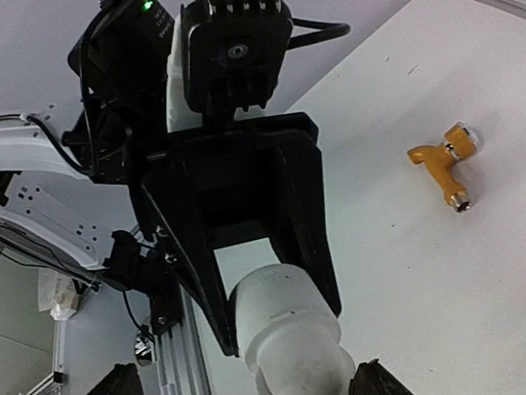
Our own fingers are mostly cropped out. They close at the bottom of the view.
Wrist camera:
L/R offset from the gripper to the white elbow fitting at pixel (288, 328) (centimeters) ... right: 1.2
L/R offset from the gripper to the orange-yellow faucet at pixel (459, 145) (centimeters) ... right: 23.9
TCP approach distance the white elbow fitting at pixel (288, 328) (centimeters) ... 1.9
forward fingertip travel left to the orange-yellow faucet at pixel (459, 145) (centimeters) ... 27.6
